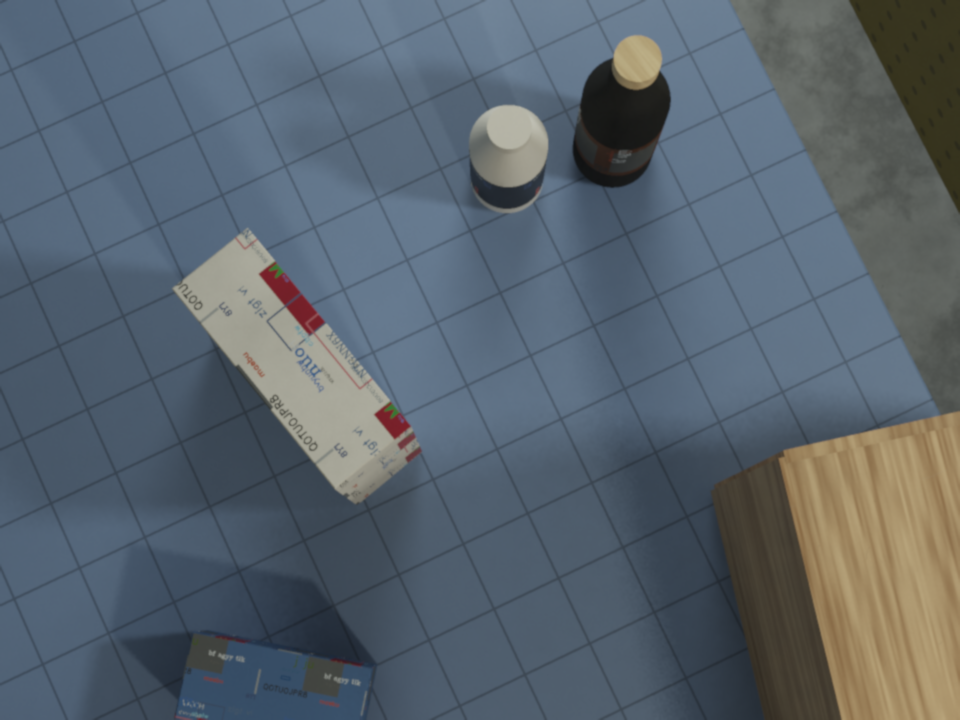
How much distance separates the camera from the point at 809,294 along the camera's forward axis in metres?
1.359

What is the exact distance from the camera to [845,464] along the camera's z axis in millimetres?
1027

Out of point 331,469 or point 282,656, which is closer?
point 331,469

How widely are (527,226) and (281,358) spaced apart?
0.285 meters

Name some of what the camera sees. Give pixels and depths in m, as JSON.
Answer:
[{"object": "bottle", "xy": [507, 158], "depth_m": 1.245}]

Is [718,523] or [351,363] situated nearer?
[351,363]

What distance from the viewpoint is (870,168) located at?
2087 mm

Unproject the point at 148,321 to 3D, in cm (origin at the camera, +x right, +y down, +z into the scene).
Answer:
(-24.5, -2.8, 135.7)

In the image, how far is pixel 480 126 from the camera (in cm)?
125.9

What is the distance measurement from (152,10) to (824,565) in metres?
0.687

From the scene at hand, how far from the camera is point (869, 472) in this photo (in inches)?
40.43

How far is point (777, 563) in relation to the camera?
1111 mm

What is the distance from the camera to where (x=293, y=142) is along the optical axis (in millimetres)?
1375

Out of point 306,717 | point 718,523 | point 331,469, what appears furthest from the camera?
point 718,523

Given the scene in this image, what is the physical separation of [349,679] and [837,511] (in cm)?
39.3

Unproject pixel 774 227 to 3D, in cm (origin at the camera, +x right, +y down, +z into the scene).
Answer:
(21.9, -9.9, 136.5)

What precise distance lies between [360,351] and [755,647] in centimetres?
35.6

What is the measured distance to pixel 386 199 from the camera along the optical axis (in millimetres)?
1369
